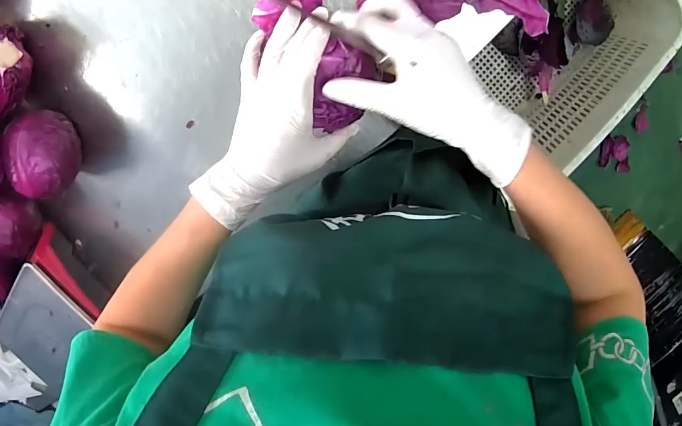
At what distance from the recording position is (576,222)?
277 millimetres

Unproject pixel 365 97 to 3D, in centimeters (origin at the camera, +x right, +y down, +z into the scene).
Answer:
(2.0, -8.6, 30.2)

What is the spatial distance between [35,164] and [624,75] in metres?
0.960

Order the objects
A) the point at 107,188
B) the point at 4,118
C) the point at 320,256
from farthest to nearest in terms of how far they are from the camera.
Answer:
the point at 107,188, the point at 4,118, the point at 320,256

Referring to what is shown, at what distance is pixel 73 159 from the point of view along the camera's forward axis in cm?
41.5

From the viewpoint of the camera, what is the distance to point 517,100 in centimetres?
88.3

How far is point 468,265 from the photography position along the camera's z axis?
24.6 cm

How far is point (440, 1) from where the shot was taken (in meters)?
0.367

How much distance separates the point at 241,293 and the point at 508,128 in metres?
0.226

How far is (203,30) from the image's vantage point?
1.293 ft

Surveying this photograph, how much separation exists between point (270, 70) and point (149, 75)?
0.655 feet

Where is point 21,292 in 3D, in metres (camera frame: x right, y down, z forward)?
(-0.435, 0.132, 0.443)

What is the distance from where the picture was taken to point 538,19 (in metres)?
0.366

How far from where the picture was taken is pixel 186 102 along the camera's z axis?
430mm

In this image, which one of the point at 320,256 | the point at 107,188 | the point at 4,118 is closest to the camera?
the point at 320,256

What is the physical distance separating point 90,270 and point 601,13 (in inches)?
42.96

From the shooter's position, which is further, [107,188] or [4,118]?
[107,188]

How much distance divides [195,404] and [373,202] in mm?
252

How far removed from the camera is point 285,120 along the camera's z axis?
1.018 ft

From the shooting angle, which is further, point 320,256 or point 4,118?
point 4,118

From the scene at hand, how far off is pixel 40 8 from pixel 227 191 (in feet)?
1.188

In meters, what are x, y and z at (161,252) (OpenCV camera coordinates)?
(-0.152, 0.037, 0.328)
